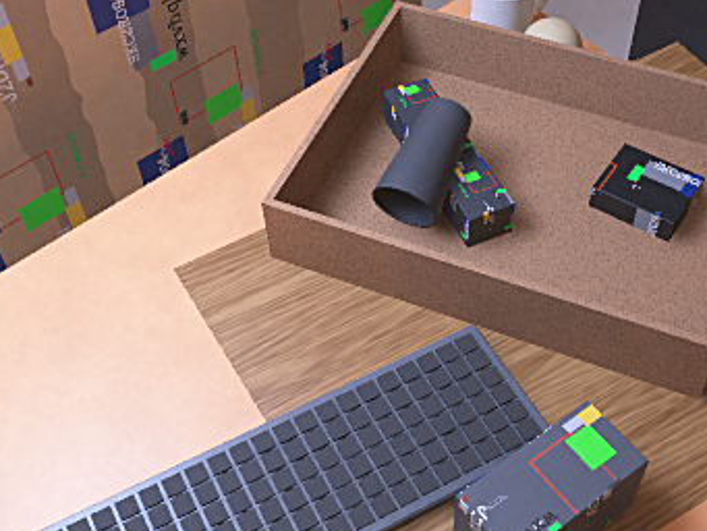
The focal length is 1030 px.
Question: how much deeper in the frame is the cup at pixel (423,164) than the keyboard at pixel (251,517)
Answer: 138 millimetres

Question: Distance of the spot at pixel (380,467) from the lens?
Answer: 804 millimetres

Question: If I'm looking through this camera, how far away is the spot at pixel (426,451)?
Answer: 808 millimetres

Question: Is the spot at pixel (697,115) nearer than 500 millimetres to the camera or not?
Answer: no

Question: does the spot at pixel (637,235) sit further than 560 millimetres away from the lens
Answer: yes

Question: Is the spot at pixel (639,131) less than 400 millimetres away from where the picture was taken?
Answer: no

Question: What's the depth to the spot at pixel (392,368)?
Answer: 861 millimetres

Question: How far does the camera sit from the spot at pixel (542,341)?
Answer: 875 millimetres

